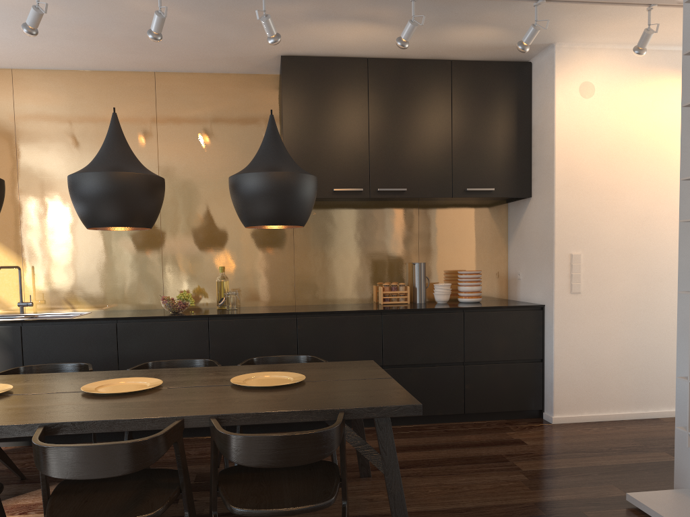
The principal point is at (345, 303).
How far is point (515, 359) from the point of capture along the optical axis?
456 cm

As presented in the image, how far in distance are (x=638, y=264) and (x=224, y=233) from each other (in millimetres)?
3246

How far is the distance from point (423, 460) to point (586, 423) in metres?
1.54

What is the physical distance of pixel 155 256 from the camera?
4.84 metres

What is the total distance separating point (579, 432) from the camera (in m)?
4.24

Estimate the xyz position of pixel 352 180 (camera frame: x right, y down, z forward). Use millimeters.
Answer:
(59, -940, 4540)

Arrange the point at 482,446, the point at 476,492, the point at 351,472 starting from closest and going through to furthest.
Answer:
the point at 476,492
the point at 351,472
the point at 482,446

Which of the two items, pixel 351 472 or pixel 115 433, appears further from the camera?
pixel 115 433

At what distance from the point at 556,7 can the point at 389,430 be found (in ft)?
9.49

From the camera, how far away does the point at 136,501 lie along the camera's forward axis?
2144mm

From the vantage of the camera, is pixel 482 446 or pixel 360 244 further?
pixel 360 244

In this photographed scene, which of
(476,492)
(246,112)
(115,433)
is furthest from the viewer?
(246,112)

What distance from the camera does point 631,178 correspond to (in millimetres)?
4437

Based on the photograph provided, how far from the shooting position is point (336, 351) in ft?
14.4

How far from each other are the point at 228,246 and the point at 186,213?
0.43m

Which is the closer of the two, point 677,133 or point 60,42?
point 60,42

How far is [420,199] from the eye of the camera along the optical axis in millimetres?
5007

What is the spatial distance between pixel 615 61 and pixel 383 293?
248cm

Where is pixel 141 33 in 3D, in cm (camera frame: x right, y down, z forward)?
(-136, -180, 398)

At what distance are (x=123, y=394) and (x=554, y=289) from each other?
10.3 feet

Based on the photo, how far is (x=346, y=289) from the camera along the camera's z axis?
16.6 ft

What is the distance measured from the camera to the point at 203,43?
417 centimetres

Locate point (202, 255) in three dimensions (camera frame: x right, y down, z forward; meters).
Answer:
(-1.17, -0.39, 4.89)
